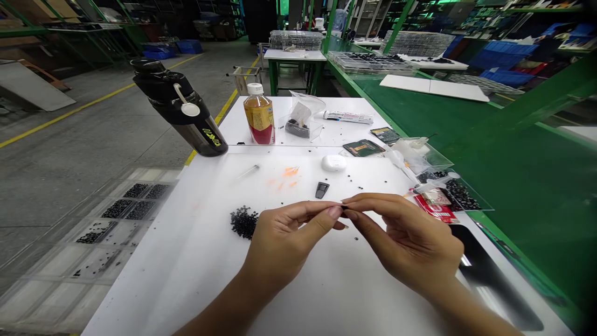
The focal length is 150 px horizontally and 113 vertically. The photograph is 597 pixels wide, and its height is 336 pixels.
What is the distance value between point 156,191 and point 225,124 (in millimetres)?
464

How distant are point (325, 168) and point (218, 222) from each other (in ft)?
0.821

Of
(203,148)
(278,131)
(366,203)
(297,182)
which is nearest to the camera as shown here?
(366,203)

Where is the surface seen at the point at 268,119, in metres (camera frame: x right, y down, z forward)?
(-0.060, -0.151, 0.349)

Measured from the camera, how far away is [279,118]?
48.4cm

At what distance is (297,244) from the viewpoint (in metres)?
0.121

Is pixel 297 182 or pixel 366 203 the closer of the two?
pixel 366 203

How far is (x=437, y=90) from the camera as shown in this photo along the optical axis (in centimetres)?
85.7

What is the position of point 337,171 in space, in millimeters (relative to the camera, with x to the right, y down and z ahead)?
(100, 11, 324)

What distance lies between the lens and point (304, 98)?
1.196 feet

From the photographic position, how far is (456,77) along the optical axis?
1.567m

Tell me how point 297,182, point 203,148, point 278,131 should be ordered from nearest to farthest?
1. point 297,182
2. point 203,148
3. point 278,131

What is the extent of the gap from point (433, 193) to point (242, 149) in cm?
45.9

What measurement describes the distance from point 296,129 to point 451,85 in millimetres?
1206

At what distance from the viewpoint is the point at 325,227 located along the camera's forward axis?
13.5 centimetres

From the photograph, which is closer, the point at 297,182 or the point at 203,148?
the point at 297,182

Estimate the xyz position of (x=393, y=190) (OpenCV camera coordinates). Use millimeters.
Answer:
(213, 66, 308)

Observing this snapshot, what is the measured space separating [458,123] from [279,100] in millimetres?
765

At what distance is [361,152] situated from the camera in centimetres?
40.4

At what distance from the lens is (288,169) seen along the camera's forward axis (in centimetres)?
33.6

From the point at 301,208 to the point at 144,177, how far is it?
82.1 cm

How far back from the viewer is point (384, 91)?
800 mm
